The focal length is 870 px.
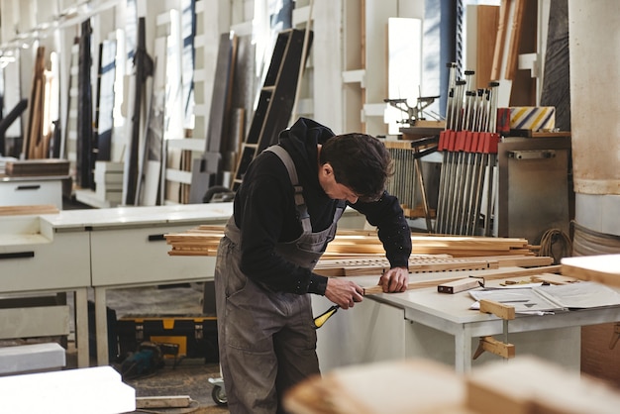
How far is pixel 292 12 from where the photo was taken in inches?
302

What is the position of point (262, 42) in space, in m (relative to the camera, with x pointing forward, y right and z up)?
(8.45, -0.46, 1.60)

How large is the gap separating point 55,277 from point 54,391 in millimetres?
2584

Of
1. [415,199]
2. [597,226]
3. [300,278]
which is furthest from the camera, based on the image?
[415,199]

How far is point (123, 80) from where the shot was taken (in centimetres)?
1194

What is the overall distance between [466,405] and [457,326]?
6.91 ft

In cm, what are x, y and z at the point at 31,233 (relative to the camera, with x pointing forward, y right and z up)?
(521, -166, -16)

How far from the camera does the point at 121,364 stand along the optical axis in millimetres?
5367

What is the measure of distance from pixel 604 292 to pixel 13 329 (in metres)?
3.28

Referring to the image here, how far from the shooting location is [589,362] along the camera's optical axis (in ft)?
13.1

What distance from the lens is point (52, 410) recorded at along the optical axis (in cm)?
216

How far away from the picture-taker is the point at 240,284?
3205 millimetres

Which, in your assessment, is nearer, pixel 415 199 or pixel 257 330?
pixel 257 330

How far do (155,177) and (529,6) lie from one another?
22.9ft

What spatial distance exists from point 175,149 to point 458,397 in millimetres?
9995

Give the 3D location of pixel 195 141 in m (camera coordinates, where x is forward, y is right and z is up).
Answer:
(9.73, -1.27, 0.73)

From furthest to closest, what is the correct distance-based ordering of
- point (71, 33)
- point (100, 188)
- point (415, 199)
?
point (71, 33) → point (100, 188) → point (415, 199)

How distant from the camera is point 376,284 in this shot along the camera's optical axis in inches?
134

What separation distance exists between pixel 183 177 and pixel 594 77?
6.77 metres

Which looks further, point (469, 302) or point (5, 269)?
point (5, 269)

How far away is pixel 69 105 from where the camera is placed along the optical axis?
15.4 metres

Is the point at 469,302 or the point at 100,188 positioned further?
the point at 100,188

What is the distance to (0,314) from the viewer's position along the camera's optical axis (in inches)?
193
